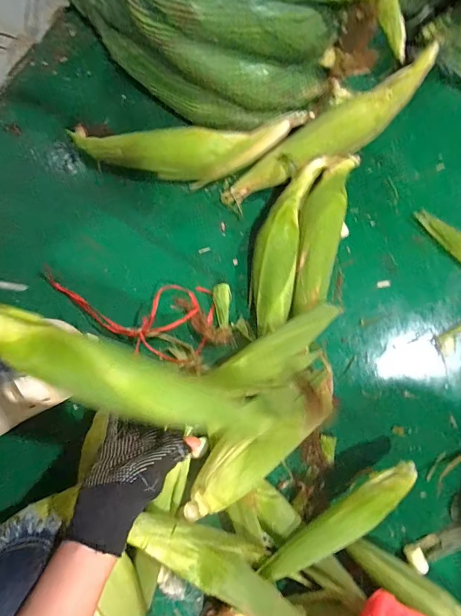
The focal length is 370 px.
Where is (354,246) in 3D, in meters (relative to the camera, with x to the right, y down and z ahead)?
(0.198, -0.093, 0.628)

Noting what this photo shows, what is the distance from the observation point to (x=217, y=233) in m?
0.614

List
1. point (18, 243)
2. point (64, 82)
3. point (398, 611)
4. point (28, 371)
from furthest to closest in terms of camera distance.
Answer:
point (64, 82)
point (18, 243)
point (398, 611)
point (28, 371)

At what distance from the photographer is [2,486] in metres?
0.478

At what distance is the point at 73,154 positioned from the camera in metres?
0.621

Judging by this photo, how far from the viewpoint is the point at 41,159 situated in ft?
2.051

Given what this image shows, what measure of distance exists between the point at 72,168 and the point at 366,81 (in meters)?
0.528

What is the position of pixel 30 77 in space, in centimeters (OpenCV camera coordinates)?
(-35.6, -39.9, 68.1)

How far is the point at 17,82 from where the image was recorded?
0.672 metres

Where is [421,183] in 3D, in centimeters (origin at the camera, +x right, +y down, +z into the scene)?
(32.6, -20.6, 68.9)

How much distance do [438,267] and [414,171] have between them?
0.597 ft

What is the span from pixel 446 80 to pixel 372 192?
0.880 feet

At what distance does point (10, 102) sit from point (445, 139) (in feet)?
2.535

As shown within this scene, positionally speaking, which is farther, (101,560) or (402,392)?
(402,392)

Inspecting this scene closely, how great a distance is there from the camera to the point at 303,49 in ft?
1.846

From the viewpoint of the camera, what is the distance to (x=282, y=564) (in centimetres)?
40.9

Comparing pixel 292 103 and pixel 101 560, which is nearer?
pixel 101 560

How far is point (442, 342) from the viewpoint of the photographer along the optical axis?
1.927 ft

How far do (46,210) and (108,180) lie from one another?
115 mm

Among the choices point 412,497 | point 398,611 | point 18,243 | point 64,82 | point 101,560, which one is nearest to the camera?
point 101,560

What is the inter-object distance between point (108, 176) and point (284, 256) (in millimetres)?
325

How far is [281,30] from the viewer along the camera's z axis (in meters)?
0.528

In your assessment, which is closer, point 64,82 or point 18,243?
point 18,243
